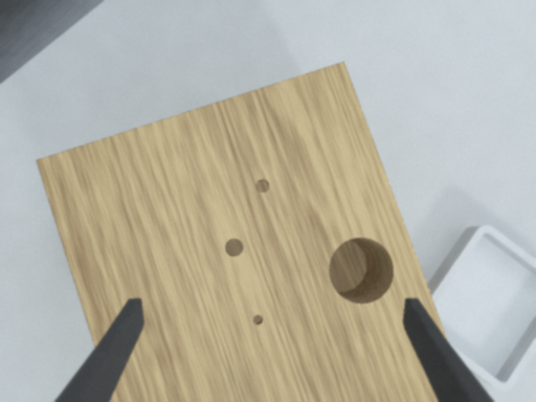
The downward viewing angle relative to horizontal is 84°.
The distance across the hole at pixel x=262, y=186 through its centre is 0.6 centimeters.
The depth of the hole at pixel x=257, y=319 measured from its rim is 0.6 centimeters.
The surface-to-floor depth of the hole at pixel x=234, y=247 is 1.0 centimeters.
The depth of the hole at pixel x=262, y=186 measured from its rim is 0.5 centimeters.
